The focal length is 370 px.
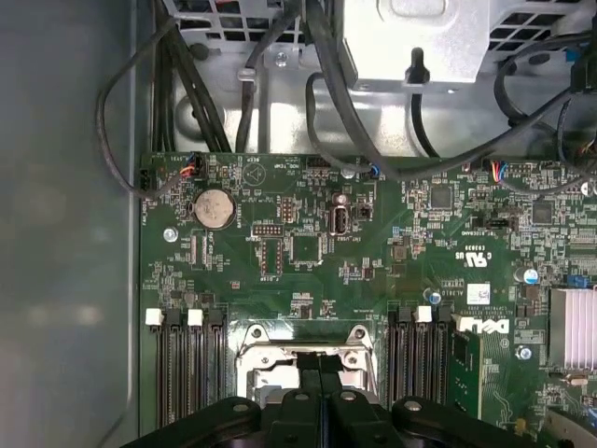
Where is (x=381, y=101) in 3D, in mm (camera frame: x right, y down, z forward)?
(48, -75, 215)

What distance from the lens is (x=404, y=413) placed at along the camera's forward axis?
0.339 feet

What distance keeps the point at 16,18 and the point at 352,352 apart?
0.193 metres

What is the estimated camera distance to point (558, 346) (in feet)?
0.655

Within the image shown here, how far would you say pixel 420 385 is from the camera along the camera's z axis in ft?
0.662

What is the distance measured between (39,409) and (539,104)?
0.937ft

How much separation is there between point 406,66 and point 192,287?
0.487ft

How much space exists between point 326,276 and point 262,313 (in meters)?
0.040

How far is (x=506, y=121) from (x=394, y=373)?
16.2 centimetres

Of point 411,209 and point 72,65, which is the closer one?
point 72,65

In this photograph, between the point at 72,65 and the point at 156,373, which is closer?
the point at 72,65

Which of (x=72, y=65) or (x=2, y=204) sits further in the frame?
(x=72, y=65)

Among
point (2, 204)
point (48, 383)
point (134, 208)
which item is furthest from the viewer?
point (134, 208)

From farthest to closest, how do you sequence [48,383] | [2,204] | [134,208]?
[134,208] > [48,383] > [2,204]

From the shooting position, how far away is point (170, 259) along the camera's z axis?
7.81 inches

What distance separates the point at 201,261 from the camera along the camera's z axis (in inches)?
7.84

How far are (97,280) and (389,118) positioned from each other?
0.574 ft

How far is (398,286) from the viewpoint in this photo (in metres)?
0.203

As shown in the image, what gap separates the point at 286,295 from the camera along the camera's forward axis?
0.660ft

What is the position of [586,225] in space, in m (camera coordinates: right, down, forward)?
(0.163, -0.002, 0.207)

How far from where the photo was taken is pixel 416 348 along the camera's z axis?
0.201 meters

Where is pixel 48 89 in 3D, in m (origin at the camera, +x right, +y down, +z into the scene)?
(-0.085, -0.047, 0.124)

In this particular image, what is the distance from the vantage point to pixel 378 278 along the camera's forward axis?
0.203 m
